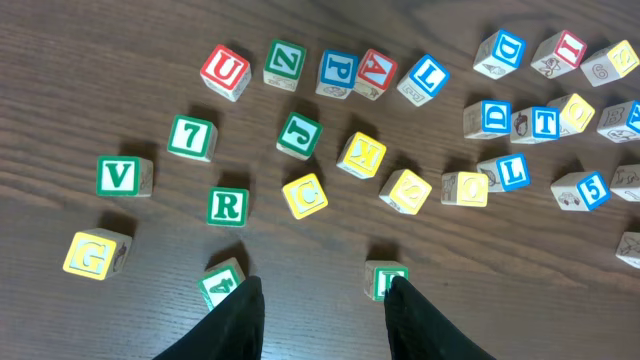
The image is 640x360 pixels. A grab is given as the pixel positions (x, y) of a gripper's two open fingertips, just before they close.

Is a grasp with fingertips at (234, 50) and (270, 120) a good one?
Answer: No

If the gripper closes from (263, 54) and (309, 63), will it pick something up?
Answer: Yes

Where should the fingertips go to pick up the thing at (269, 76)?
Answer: [[260, 39], [296, 107]]

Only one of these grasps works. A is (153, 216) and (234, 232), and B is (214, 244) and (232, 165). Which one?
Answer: B

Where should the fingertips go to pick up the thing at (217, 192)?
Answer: [[200, 205], [261, 207]]

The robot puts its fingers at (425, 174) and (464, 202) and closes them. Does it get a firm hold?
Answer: No

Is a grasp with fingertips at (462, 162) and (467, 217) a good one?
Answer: Yes

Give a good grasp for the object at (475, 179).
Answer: [[453, 216], [454, 163]]

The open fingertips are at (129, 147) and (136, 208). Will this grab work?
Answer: Yes

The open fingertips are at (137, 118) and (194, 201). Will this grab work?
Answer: No

